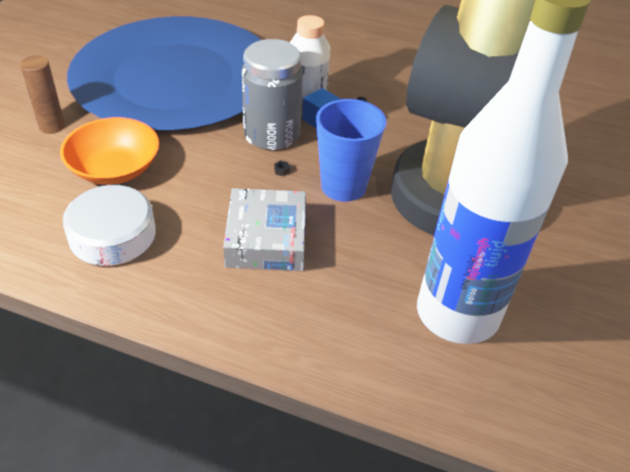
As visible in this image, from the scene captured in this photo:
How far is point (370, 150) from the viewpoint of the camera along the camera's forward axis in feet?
2.21

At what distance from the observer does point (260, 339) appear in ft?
1.95

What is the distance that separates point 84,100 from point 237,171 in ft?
0.72

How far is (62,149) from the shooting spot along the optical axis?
0.71 metres

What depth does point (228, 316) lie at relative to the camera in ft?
2.00

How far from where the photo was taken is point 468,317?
0.58 meters

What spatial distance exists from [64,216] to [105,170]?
0.355 feet

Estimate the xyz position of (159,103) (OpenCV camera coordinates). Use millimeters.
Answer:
(-191, -162, 826)

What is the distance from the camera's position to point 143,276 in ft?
2.09

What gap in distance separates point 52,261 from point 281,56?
1.028ft

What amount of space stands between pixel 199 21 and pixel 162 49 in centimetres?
7.5

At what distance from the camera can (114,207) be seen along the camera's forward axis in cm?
65.0

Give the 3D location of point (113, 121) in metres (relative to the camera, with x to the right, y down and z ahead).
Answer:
(-0.227, -0.130, 0.756)

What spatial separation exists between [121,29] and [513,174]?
0.65 metres

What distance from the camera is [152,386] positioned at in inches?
56.60

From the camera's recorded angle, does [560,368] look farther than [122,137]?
No

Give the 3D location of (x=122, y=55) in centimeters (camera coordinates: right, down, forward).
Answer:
(-25.6, -24.0, 89.4)

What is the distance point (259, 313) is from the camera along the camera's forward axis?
2.012ft

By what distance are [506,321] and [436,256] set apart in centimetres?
11.2
